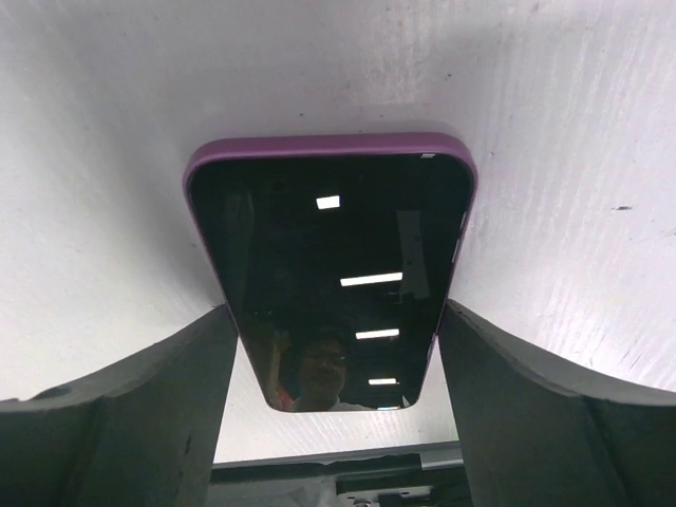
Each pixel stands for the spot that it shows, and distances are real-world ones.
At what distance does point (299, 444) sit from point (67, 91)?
0.222 meters

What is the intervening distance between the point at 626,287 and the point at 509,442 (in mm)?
96

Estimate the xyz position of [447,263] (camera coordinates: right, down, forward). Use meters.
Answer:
(0.032, 0.001, 0.121)

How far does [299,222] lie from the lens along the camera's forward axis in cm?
10.8

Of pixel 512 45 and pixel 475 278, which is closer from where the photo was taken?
pixel 512 45

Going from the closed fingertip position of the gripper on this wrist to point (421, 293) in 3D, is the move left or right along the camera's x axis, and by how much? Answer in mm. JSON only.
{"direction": "right", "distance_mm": 27}

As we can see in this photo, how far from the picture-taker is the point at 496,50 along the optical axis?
0.286ft

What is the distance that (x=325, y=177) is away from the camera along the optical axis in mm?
99

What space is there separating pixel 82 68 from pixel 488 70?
88 millimetres

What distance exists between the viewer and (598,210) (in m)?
0.120

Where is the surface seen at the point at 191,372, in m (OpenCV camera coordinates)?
(-0.037, 0.029, 0.104)

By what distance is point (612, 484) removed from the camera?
0.189 ft

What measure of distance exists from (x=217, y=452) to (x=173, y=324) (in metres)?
0.141

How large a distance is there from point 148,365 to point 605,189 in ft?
0.416

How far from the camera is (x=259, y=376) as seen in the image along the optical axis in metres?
0.167

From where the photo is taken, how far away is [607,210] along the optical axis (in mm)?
120

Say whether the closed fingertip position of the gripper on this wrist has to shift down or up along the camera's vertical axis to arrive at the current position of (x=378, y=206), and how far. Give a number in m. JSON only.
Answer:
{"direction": "up", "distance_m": 0.031}

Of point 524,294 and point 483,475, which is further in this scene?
point 524,294

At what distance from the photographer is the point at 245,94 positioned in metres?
0.093

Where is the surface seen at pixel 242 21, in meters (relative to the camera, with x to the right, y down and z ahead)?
(-0.019, -0.048, 0.082)

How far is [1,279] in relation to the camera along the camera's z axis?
13.6cm

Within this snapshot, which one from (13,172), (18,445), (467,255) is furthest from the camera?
(467,255)

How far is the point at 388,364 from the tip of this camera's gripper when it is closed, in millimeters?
33

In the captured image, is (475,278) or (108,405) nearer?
(108,405)

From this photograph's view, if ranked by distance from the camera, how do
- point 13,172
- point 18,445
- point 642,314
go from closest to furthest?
1. point 18,445
2. point 13,172
3. point 642,314

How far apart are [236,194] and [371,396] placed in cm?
11.5

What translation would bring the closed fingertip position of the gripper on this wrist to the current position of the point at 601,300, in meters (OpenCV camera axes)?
(0.099, -0.002, 0.003)
